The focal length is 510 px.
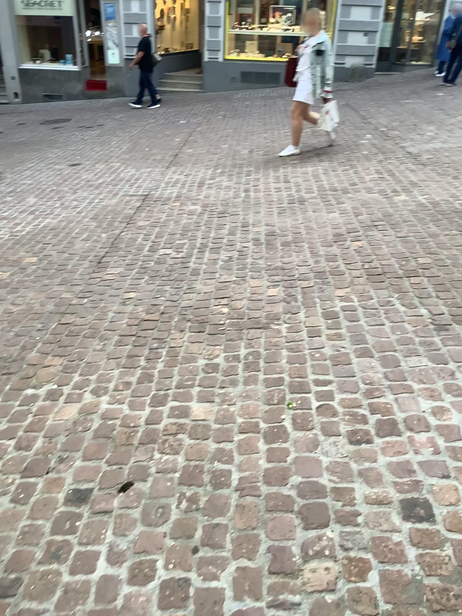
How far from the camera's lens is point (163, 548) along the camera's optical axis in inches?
64.4

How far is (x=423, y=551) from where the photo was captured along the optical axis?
1.53 metres

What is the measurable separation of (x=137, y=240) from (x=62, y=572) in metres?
3.00

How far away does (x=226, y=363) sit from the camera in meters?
2.54

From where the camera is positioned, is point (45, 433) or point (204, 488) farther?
point (45, 433)

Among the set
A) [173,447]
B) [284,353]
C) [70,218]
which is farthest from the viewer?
[70,218]

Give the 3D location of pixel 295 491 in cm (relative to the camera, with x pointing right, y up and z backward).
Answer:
(23, -66, -178)

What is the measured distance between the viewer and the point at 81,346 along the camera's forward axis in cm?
282

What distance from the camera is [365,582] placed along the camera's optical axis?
1462 millimetres

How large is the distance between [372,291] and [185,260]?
55.6 inches

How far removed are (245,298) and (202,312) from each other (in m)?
0.29

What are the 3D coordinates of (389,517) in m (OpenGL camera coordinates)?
(0.51, -0.69, -1.64)

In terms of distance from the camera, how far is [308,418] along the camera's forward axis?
211 cm

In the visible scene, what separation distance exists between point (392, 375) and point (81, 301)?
2006mm

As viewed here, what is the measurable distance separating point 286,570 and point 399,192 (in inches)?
156

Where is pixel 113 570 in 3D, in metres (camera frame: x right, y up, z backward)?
(-0.36, -0.83, -1.59)

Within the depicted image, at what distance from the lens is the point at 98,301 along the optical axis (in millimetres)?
3305

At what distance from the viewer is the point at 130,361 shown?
2.64 metres

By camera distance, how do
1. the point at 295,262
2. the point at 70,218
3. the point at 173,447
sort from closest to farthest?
the point at 173,447 → the point at 295,262 → the point at 70,218

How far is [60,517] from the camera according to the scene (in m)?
1.78

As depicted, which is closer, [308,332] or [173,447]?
[173,447]

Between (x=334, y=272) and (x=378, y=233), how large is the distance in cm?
78

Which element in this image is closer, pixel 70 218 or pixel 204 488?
pixel 204 488
